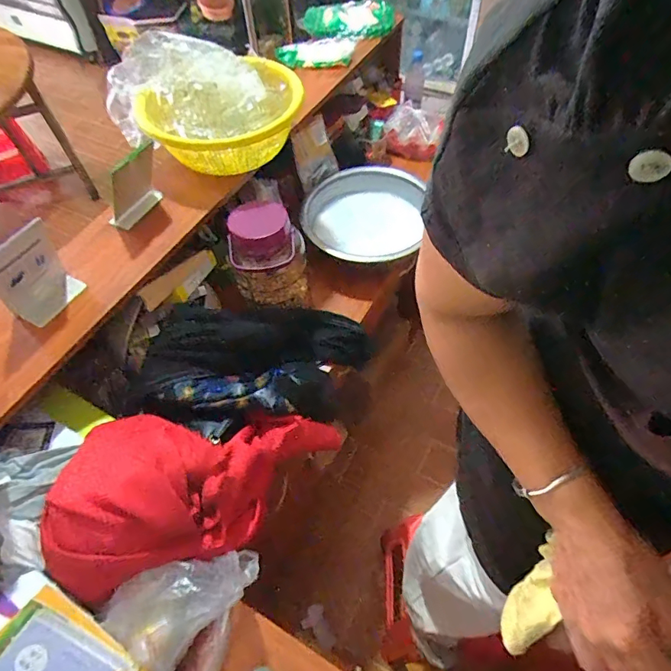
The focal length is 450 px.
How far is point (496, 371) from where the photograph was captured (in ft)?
1.14

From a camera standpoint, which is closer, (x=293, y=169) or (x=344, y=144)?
(x=293, y=169)

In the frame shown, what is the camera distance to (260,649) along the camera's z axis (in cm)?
75.8

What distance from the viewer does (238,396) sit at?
88.2 centimetres

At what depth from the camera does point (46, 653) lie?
2.013ft

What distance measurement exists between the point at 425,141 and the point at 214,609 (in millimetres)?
1374

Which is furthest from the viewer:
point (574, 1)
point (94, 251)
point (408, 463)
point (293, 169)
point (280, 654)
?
point (408, 463)

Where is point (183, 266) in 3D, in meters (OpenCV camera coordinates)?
(-0.325, -0.148, 0.964)

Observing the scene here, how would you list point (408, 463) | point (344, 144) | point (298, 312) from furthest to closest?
point (408, 463)
point (344, 144)
point (298, 312)

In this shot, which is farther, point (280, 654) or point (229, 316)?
point (229, 316)

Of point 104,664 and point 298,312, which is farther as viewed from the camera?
point 298,312

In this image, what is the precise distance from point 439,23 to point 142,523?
2.60 m

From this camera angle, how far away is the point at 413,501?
1.60 m

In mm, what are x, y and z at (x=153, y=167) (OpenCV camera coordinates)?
(-394, -363, 978)

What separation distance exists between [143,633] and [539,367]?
0.67 metres

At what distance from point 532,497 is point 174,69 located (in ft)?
3.37

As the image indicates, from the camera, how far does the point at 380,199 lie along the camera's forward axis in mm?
1304

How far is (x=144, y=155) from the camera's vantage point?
0.92 m

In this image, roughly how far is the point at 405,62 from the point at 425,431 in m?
1.25

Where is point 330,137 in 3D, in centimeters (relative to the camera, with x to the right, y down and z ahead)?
(-1.4, -55.3, 126.0)

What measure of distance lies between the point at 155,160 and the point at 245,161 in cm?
19.9

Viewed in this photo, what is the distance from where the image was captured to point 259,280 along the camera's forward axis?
96.6 centimetres

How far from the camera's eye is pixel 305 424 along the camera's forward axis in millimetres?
915
